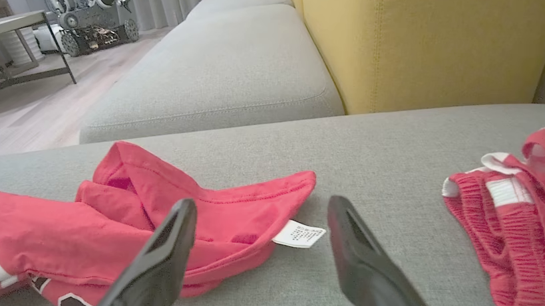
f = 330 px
Taking the garment @ [96, 228] as the reference, how far behind it is point [247, 224] in depth?
Options: 11 cm | 5 cm
=> 5 cm
Taking point [175, 153] as the reference, how far behind it is point [317, 73] in depth?
Options: 67 cm | 142 cm | 31 cm
=> 31 cm
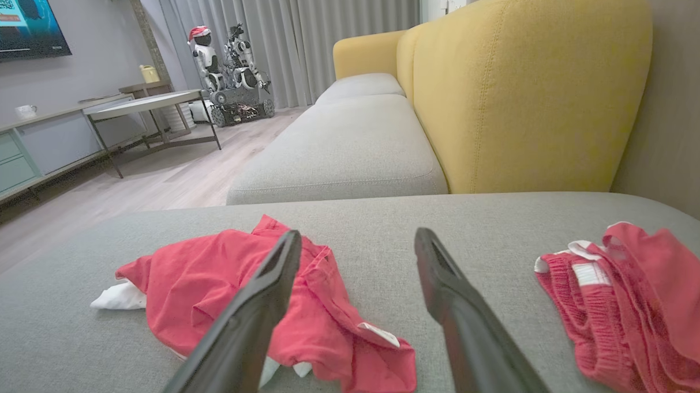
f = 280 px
Taking the garment @ [227, 278] as the reference, how far behind it is point [53, 41] in depth?
Options: 356 cm | 186 cm
=> 186 cm
Taking point [302, 299] as the reference, how far behind it is point [577, 143] in depth?
Options: 15 cm | 64 cm | 31 cm
=> 31 cm
